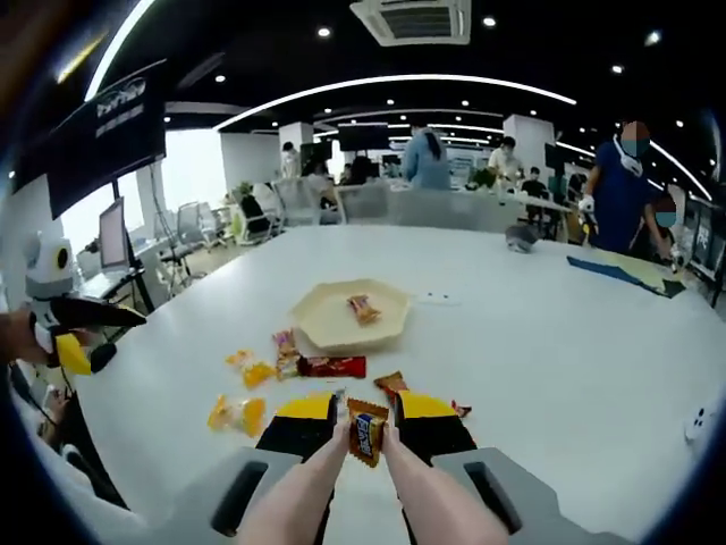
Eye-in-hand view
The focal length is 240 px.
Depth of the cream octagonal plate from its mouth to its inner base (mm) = 28
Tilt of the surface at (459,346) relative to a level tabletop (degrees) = 0
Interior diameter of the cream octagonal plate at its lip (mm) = 195
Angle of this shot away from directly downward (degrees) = 66
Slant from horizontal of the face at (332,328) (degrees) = 1
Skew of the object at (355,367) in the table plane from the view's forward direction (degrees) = 88
